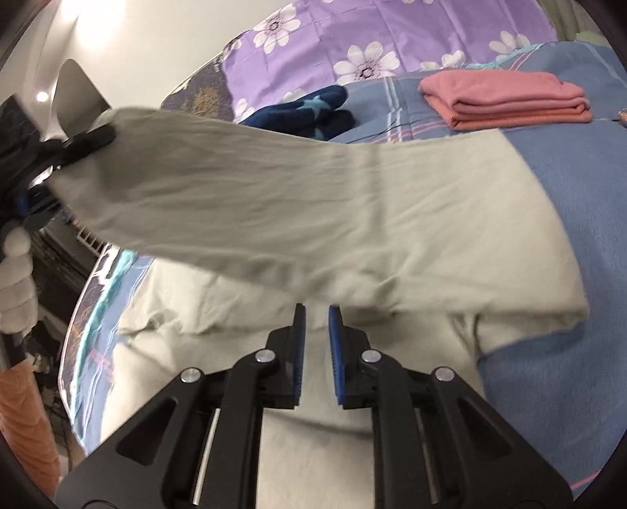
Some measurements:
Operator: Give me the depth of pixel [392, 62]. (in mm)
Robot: About 596mm
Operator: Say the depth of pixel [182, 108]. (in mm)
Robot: About 989mm
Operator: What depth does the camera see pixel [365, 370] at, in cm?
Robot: About 7.2cm
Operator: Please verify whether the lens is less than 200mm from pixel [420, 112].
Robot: No
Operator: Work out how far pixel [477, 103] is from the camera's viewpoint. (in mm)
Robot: About 154mm
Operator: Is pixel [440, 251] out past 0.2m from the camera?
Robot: No
